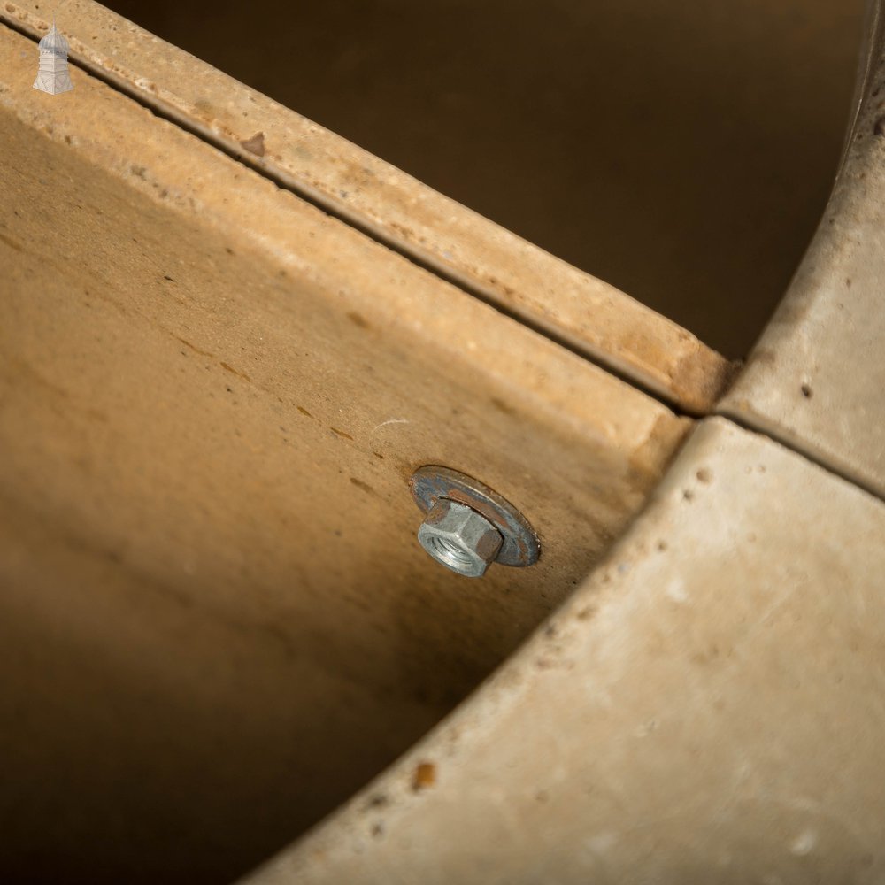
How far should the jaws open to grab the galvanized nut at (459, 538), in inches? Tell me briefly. The estimated width of the galvanized nut at (459, 538) is 0.6 inches.
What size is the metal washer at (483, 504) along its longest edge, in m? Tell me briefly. The true length of the metal washer at (483, 504), not its pixel size, is 0.030 meters.
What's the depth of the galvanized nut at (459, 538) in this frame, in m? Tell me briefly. The depth of the galvanized nut at (459, 538) is 0.253 meters.
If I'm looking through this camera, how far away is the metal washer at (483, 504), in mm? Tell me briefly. From the viewpoint of this photo, the metal washer at (483, 504) is 256 millimeters away.
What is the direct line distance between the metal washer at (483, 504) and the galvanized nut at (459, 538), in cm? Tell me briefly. Straight-line distance, the metal washer at (483, 504) to the galvanized nut at (459, 538): 0.9 centimeters.
